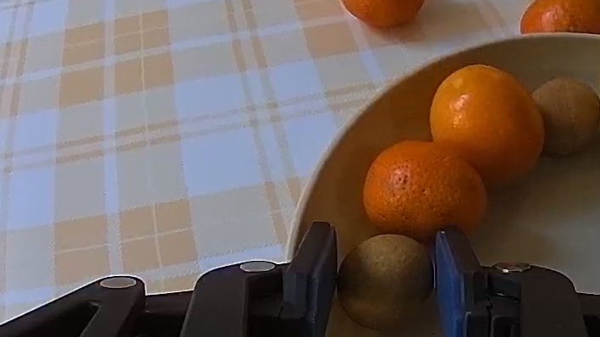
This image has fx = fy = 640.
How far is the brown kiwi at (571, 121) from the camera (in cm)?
21.6
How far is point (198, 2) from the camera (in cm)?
27.7
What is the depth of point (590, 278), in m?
0.19
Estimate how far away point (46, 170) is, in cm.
20.8
